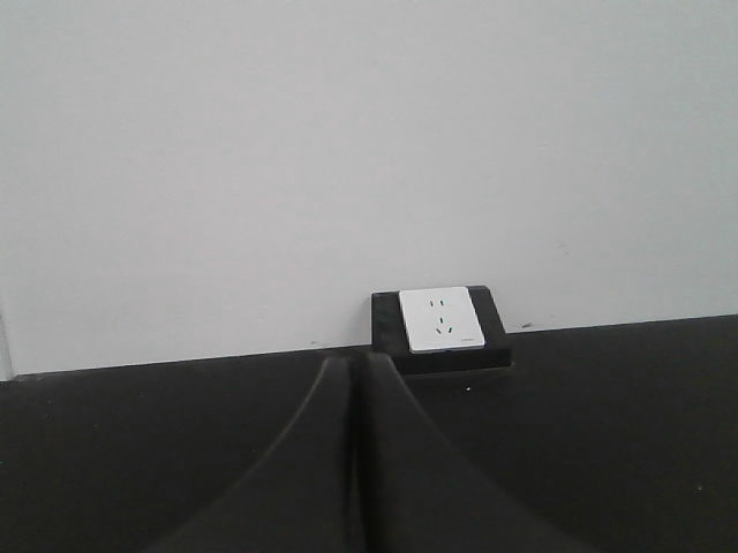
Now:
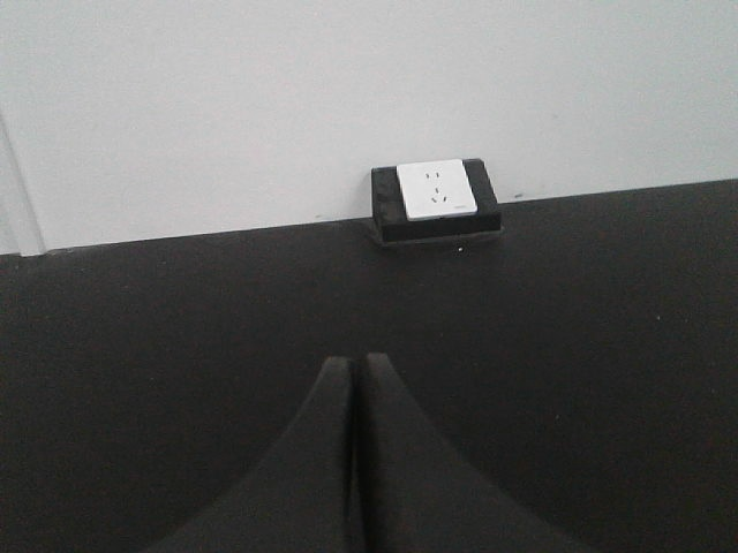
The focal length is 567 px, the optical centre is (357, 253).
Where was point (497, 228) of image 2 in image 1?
[507, 364]
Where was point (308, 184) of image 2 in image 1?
[304, 309]
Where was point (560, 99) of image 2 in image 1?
[567, 228]
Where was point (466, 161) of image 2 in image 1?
[471, 289]
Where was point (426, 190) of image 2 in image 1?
[429, 319]
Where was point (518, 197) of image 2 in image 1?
[526, 327]
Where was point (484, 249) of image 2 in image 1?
[495, 388]
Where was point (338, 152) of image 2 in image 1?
[337, 276]
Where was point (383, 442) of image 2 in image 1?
on the gripper
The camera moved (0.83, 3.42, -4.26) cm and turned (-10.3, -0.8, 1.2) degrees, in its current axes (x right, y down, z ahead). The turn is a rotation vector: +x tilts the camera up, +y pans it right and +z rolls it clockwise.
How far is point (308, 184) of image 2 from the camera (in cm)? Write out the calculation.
In image 1: (304, 309)
Lens distortion: small
With the camera's turn undone = (304, 309) rotated by (10.3, 0.8, -1.2) degrees = (312, 208)
Shift in y = 208 - 184 = 24 px
Pixels from centre = 208 - 253 = -45 px
Depth = (focal length * move down - pixels from centre * move ahead) / shift = (567 * 3.42 - (-45) * (-4.26)) / 24 = (1939.14 - 191.7) / 24 = 1747.44 / 24 = 72.8 cm
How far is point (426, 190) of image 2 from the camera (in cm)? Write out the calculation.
In image 1: (429, 319)
Lens distortion: small
With the camera's turn undone = (429, 319) rotated by (10.3, 0.8, -1.2) degrees = (437, 215)
Shift in y = 215 - 190 = 25 px
Pixels from centre = 215 - 253 = -38 px
Depth = (focal length * move down - pixels from centre * move ahead) / shift = (567 * 3.42 - (-38) * (-4.26)) / 25 = (1939.14 - 161.88) / 25 = 1777.26 / 25 = 71.1 cm
